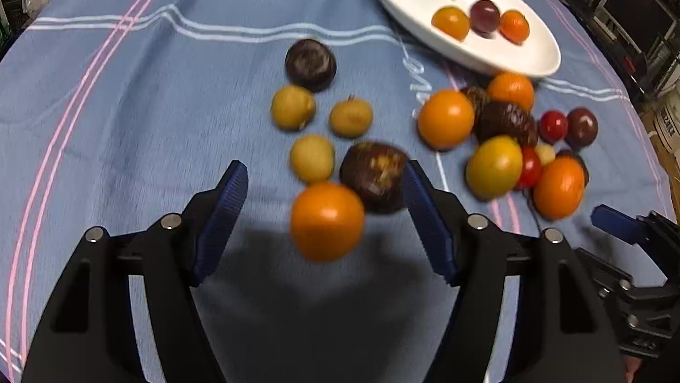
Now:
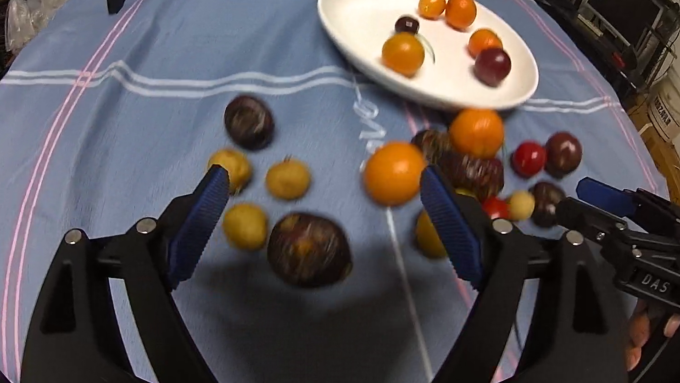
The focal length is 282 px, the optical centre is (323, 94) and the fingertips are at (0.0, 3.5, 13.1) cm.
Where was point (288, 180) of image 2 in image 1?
[355, 114]
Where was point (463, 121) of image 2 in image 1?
[500, 81]
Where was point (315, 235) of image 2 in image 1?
[393, 155]
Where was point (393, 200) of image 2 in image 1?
[444, 143]
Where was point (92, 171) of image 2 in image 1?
[140, 106]
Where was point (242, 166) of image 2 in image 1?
[309, 102]
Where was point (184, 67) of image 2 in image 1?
[237, 15]
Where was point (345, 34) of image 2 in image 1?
out of view
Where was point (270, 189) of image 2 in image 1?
[333, 125]
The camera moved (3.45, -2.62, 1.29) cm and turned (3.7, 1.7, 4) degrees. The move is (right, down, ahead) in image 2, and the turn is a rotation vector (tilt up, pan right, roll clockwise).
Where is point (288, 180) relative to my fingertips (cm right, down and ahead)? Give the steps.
Match in image 1: (355, 114)
Lens distortion: small
With the camera's turn undone = (355, 114) rotated by (-3.7, -1.7, -4) degrees = (349, 130)
Shift in x = 349 - 288 = 61 px
Pixels from centre = 349 - 323 = 26 px
Depth = (focal length * move right - pixels from centre * move ahead) / shift = (282 * 3.45 - 26 * 1.29) / 61 = (972.9 - 33.54) / 61 = 939.36 / 61 = 15.4 cm
Right of the camera ≈ -2.0 cm
Down from the camera ≈ 4.9 cm
Offset = (right, down, depth) - fingertips = (-2.0, 4.9, 15.4) - (0.0, 3.5, 13.1) = (-2.0, 1.4, 2.3) cm
Between the fingers? no
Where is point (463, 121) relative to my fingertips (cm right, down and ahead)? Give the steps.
Match in image 1: (500, 81)
Lens distortion: too large to triangulate
Depth by eye ≈ 18.2 cm
Right of the camera ≈ 9.9 cm
Down from the camera ≈ 1.9 cm
Offset = (right, down, depth) - fingertips = (9.9, 1.9, 18.2) - (0.0, 3.5, 13.1) = (9.9, -1.6, 5.1) cm
Between the fingers? no
